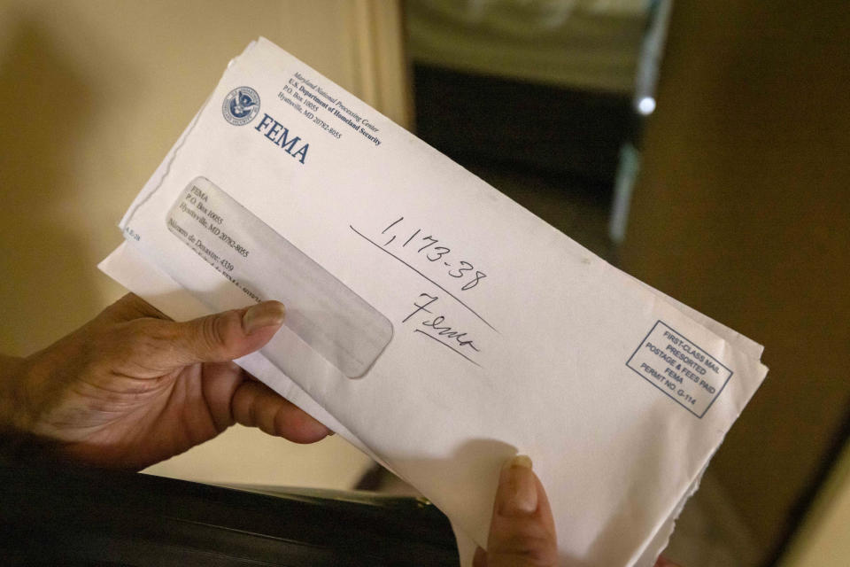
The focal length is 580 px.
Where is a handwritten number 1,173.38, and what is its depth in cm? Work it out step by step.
Location: (436, 254)
Edges: (387, 225), (479, 281)
Size in pixels = √((479 − 387)² + (281 − 225)²) = 108 px
Real size ≈ 4.4 cm
Depth = focal length × real size ÷ size in pixels = 580 × 4.4 ÷ 108 = 23.6 cm
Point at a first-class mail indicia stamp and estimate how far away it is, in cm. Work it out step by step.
Location: (679, 368)
Edges: (642, 341), (717, 396)
Size in pixels = √((717 − 642)² + (396 − 341)²) = 93 px
Real size ≈ 3.5 cm
Depth = focal length × real size ÷ size in pixels = 580 × 3.5 ÷ 93 = 21.8 cm
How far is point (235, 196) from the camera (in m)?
0.252
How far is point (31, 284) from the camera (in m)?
0.275
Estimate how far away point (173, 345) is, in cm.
24.4
